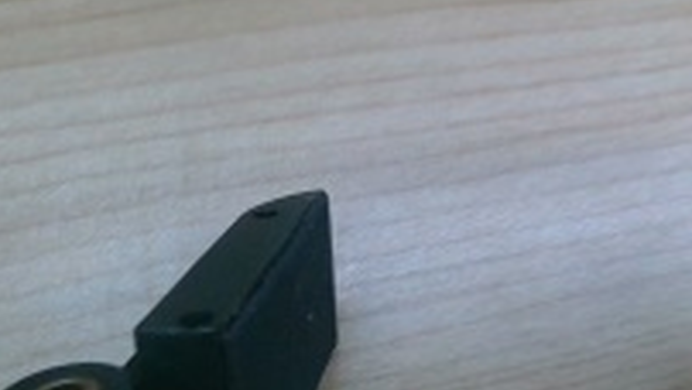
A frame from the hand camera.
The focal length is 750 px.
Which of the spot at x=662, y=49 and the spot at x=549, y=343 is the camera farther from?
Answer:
The spot at x=662, y=49.
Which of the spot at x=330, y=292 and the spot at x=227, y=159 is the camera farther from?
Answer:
The spot at x=227, y=159.
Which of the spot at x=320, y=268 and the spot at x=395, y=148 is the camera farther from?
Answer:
The spot at x=395, y=148.
